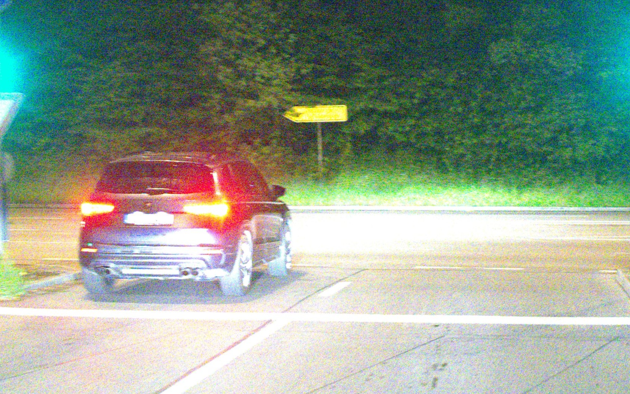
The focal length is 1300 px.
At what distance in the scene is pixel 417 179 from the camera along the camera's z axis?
40.9m

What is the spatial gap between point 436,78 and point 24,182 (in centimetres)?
1385

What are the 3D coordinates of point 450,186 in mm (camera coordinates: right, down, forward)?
(4096, -317, 39289)

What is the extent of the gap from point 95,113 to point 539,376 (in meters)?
35.8

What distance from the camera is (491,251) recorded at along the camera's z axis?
21703mm

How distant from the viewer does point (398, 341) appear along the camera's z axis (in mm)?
10959

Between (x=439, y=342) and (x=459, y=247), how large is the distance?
11932 millimetres

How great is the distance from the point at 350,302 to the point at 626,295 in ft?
10.2

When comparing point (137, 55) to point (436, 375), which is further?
point (137, 55)

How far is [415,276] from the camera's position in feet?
55.3

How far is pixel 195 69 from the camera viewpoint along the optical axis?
44493 millimetres

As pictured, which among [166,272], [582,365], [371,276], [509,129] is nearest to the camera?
[582,365]

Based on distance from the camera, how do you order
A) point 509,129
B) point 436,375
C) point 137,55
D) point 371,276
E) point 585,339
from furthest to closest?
point 137,55 > point 509,129 > point 371,276 > point 585,339 > point 436,375

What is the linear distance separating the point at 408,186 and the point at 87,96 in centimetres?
1255

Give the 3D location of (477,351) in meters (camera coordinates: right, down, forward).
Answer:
(1.30, 1.23, 10.41)

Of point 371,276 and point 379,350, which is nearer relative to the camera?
point 379,350

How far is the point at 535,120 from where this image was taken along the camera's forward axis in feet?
131

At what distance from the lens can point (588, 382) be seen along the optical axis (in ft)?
29.6

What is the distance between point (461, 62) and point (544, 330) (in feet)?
105

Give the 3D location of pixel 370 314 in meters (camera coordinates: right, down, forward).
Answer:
(0.55, 1.15, 12.79)

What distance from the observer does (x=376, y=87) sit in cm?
4153

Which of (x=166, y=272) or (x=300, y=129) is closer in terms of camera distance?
(x=166, y=272)

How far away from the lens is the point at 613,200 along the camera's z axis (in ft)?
126
